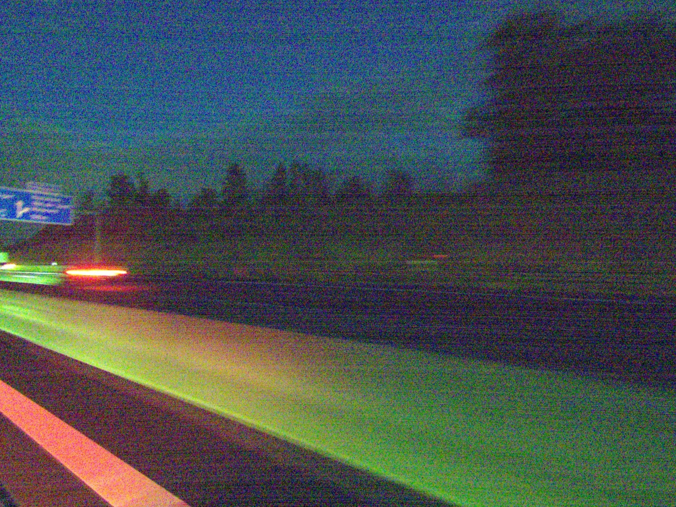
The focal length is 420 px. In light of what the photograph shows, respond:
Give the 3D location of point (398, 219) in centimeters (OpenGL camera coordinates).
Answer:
(468, 264, -3371)

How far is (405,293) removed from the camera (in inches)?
702

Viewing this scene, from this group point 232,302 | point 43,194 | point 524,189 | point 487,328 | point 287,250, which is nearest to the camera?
point 487,328

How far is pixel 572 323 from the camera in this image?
984cm

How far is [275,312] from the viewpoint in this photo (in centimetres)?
1183

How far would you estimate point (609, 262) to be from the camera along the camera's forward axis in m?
21.5

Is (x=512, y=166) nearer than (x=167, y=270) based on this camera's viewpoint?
No

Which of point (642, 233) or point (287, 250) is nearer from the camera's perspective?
point (642, 233)

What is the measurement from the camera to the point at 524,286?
861 inches

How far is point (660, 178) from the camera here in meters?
26.7

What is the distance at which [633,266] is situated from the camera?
20.8 meters

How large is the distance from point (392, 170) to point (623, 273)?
3352 centimetres

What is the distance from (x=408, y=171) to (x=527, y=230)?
3225cm

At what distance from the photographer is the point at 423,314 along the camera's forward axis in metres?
11.4

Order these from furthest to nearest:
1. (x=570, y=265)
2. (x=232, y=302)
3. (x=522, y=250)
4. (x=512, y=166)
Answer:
(x=512, y=166)
(x=522, y=250)
(x=570, y=265)
(x=232, y=302)

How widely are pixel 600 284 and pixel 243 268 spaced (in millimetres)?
21884

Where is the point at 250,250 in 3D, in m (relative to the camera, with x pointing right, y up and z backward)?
(-8.18, 0.23, -38.86)

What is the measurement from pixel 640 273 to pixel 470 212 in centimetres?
1185

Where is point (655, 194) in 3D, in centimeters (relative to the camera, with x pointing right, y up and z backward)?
(1763, 318, -2495)

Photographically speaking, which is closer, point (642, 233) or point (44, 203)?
point (642, 233)

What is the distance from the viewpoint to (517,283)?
2218cm

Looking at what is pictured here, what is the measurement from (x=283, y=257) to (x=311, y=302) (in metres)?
20.3

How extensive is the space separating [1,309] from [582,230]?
26286mm
